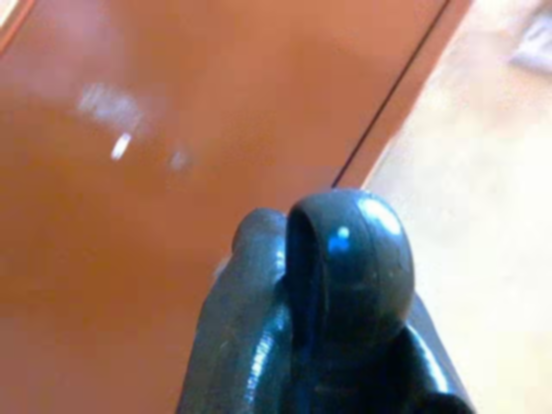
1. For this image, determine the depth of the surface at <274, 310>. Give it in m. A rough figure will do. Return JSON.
{"result_m": 0.06}
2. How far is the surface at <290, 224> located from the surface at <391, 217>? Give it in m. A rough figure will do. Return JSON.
{"result_m": 0.02}
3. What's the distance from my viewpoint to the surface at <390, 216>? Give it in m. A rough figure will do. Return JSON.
{"result_m": 0.06}
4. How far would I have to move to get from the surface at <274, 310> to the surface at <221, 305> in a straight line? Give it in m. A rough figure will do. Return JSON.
{"result_m": 0.01}
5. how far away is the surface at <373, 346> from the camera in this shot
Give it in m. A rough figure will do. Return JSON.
{"result_m": 0.06}
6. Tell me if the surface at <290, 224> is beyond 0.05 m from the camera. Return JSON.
{"result": true}
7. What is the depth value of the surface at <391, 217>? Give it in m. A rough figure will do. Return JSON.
{"result_m": 0.06}
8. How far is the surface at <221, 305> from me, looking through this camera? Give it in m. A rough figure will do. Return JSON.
{"result_m": 0.06}
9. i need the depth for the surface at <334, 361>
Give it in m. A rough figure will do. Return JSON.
{"result_m": 0.06}
